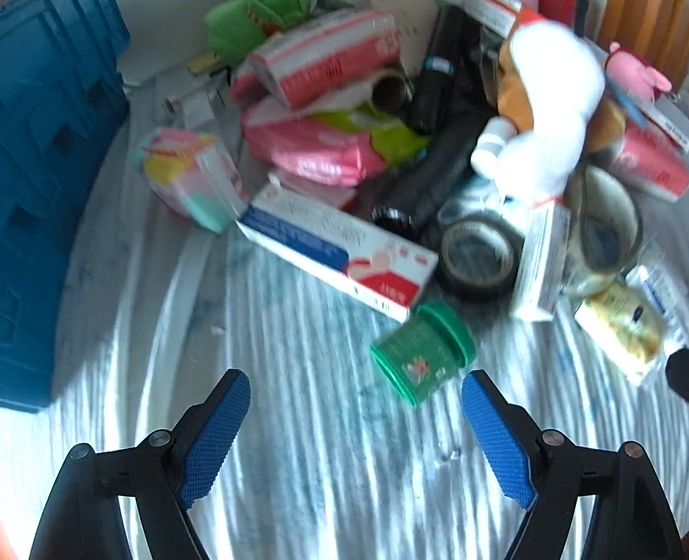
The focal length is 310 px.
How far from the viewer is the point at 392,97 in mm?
258

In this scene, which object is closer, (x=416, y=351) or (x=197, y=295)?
(x=416, y=351)

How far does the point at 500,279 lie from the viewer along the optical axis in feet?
0.577

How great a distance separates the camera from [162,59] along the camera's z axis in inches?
18.07

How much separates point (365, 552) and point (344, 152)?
9.92 inches

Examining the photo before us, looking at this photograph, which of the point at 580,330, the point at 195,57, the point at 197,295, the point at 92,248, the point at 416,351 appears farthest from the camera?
the point at 195,57

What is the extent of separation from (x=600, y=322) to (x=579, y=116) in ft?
0.420

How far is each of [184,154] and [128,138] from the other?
0.963 ft

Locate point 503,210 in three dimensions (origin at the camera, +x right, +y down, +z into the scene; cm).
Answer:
(10.9, -4.9, 19.3)

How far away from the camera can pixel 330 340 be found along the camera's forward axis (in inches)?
7.35

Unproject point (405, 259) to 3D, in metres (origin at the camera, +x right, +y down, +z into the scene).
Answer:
(0.035, -0.012, 0.179)

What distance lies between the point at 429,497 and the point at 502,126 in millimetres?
265

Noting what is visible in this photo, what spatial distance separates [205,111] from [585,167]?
12.64 inches

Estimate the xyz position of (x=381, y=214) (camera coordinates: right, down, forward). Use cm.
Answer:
(2.3, -4.1, 19.3)

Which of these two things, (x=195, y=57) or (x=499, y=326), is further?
(x=195, y=57)

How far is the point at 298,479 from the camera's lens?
0.151m

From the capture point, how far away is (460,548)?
119 millimetres

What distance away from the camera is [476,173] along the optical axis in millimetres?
221

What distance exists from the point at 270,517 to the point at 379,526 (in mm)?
63

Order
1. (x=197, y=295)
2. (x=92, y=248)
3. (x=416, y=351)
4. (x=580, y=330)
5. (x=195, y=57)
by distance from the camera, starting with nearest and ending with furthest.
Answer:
(x=416, y=351), (x=580, y=330), (x=197, y=295), (x=92, y=248), (x=195, y=57)

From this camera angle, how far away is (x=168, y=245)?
0.757ft

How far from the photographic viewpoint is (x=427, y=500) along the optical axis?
137 mm

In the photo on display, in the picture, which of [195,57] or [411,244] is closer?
[411,244]
